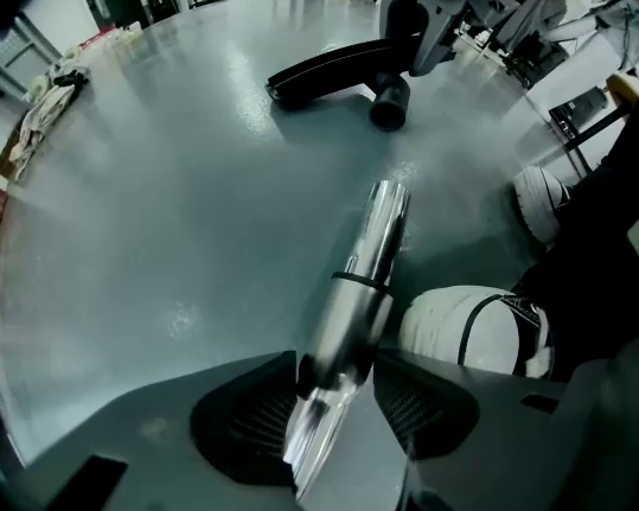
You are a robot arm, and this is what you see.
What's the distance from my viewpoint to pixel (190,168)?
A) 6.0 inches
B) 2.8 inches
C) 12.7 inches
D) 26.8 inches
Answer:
A
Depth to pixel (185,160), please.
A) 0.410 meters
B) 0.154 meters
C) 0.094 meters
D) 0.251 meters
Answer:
B
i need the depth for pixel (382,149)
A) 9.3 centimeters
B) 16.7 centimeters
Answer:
B
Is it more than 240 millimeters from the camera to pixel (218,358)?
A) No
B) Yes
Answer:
A
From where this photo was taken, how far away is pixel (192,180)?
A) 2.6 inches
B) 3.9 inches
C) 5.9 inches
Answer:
C
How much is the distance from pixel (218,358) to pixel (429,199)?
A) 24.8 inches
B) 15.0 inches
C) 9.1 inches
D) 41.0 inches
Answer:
C
